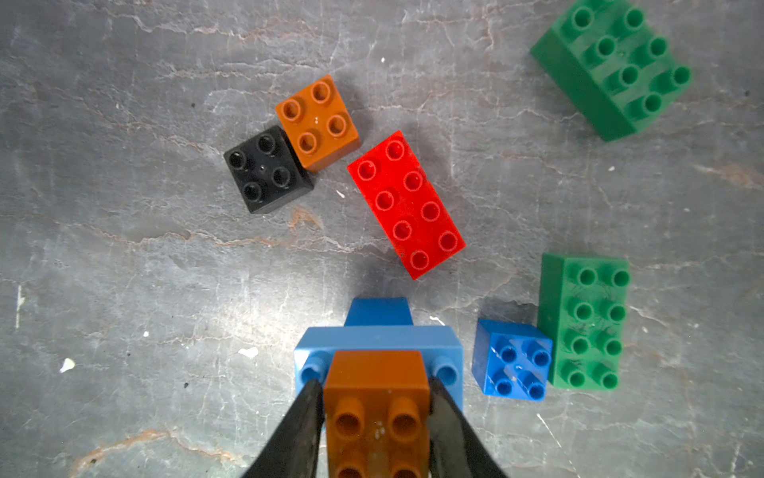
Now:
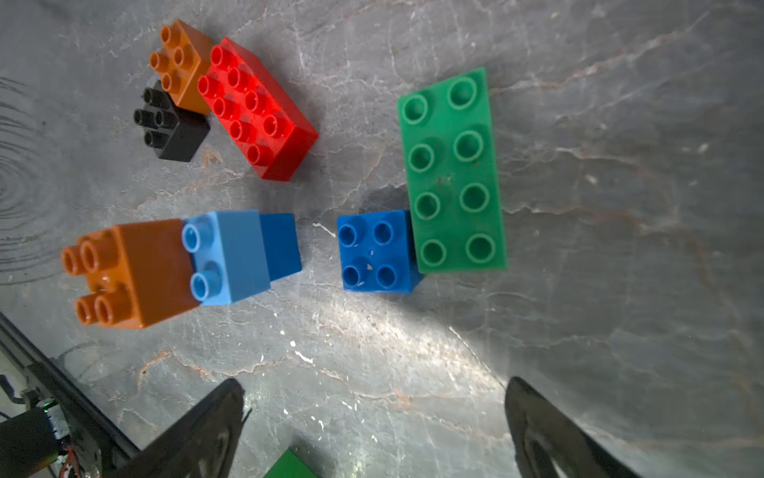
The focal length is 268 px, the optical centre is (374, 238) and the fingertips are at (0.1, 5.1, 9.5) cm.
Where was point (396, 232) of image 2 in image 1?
[550, 359]
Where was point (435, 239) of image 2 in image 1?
[582, 371]
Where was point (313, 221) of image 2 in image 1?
[431, 314]
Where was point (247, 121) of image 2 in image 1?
[418, 226]
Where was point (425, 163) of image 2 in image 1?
[586, 316]
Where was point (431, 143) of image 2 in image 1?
[593, 304]
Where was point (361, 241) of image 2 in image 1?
[517, 360]
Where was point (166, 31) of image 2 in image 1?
[325, 88]
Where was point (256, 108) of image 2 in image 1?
[435, 220]
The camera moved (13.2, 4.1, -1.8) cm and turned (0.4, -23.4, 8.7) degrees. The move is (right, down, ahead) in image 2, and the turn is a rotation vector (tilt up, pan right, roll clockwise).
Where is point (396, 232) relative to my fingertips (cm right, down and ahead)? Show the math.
Same point in image 1: (550, 359)
Lens distortion: small
Without the rotation = (550, 359) rotated by (-0.4, 23.4, -8.7) degrees = (816, 374)
Parallax in x = 816 - 396 = 420 px
Pixels from centre = 816 - 374 = 442 px
Depth = (focal length · move right - pixels from centre · move ahead) / parallax = (268 · 13.2 - 442 · (-1.8)) / 420 = (3537.6 - (-795.6)) / 420 = 4333.2 / 420 = 10.3 cm
Right of the camera = (x - centre x) · depth / focal length = (396 - 374) · 10.3 / 268 = 0.8 cm
Down from the camera = (y - centre y) · depth / focal length = (232 - 238) · 10.3 / 268 = -0.2 cm
From the fingertips = (right, down, depth) - fingertips = (0.8, -0.2, 10.3) - (0.1, 5.1, 9.5) = (0.7, -5.3, 0.8) cm
Is that point where the fingertips would close? no
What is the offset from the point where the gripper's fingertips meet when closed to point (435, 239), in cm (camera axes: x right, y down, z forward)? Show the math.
Same point in image 1: (582, 371)
Lens distortion: small
Without the rotation = (582, 371) rotated by (-0.4, 23.4, -8.7) degrees = (904, 397)
Parallax in x = 904 - 435 = 469 px
Pixels from centre = 904 - 374 = 530 px
Depth = (focal length · move right - pixels from centre · move ahead) / parallax = (268 · 13.2 - 530 · (-1.8)) / 469 = (3537.6 - (-954)) / 469 = 4491.6 / 469 = 9.6 cm
Right of the camera = (x - centre x) · depth / focal length = (435 - 374) · 9.6 / 268 = 2.2 cm
Down from the camera = (y - centre y) · depth / focal length = (239 - 238) · 9.6 / 268 = 0.0 cm
From the fingertips = (right, down, depth) - fingertips = (2.2, 0.0, 9.6) - (0.1, 5.1, 9.5) = (2.1, -5.1, 0.1) cm
Is that point where the fingertips would close? no
